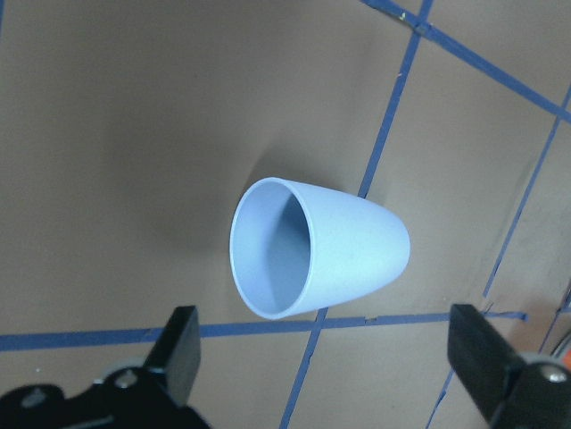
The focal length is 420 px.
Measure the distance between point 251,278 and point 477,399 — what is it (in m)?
0.17

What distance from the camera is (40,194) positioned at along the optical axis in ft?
0.68

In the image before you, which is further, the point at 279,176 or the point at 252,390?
the point at 252,390

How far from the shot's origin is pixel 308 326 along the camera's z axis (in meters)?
0.34

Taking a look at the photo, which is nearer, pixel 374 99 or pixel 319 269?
pixel 319 269

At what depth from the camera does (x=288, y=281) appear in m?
0.28

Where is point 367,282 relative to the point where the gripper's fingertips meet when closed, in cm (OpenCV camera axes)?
(3.4, 0.4, 9.8)

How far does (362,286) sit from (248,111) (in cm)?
12.7

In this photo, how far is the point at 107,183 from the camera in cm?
22.4

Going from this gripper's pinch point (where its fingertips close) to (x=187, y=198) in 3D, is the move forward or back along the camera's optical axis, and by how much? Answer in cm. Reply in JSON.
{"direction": "forward", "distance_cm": 9.1}

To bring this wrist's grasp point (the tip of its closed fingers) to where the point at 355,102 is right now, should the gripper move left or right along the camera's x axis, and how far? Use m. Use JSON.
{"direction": "right", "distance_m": 0.032}

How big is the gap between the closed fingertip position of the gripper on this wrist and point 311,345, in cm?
20.9

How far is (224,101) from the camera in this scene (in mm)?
242

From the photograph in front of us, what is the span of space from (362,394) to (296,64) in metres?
0.33

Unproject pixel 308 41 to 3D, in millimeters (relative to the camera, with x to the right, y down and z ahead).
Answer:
(10, -106, 257)

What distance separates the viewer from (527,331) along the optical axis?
0.59 meters

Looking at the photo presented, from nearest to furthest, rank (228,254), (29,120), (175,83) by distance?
(29,120) → (175,83) → (228,254)

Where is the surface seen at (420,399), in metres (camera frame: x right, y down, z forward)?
(0.151, 0.220, 0.492)

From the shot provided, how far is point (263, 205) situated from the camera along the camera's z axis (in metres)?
0.27

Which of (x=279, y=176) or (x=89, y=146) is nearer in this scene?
(x=89, y=146)

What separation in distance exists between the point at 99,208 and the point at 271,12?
0.479 feet

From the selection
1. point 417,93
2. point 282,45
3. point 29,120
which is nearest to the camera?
point 29,120

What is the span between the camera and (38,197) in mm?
208

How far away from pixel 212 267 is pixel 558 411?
21.9 cm

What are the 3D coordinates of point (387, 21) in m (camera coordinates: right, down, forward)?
(0.065, -0.131, 0.284)

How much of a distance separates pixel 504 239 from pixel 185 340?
436 millimetres

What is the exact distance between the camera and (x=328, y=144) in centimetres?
29.3
